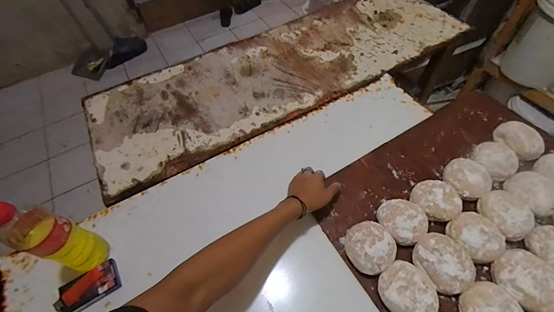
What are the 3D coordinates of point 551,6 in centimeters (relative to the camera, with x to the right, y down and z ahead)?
(107.7, -59.0, 109.6)

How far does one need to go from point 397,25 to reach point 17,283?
3.913 ft

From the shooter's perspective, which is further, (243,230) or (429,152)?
(429,152)

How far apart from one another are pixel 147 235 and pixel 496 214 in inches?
26.76

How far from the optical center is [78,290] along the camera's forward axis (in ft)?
1.593

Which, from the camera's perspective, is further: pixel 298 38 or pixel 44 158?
pixel 44 158

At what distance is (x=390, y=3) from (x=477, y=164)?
2.382 feet

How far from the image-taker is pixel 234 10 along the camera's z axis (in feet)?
7.447

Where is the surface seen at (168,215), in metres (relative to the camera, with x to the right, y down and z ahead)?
(-0.240, 0.130, 0.615)

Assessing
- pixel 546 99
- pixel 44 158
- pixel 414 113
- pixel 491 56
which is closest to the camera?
pixel 414 113

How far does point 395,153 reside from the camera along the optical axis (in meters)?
0.641

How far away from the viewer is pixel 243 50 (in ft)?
2.946

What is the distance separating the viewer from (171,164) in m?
0.666

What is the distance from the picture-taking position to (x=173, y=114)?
75.9 centimetres

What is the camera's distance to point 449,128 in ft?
2.190

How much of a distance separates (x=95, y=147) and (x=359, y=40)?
2.772 feet

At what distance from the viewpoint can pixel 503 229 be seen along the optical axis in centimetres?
50.5

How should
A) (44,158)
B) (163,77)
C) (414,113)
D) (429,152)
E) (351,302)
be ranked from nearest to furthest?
(351,302), (429,152), (414,113), (163,77), (44,158)

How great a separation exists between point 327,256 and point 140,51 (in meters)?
2.171

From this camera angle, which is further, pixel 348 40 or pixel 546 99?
pixel 546 99

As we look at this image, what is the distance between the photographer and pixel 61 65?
6.075 feet

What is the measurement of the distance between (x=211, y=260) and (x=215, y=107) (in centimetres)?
47.3

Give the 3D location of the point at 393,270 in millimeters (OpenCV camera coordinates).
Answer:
(195, 190, 475)
